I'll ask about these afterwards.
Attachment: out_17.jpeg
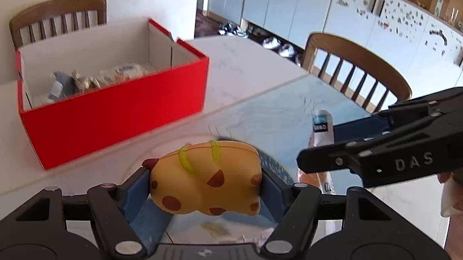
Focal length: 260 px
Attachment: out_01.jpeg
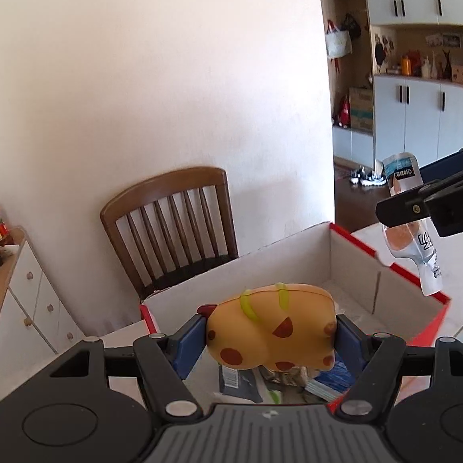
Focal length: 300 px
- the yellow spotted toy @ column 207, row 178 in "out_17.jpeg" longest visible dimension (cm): 6
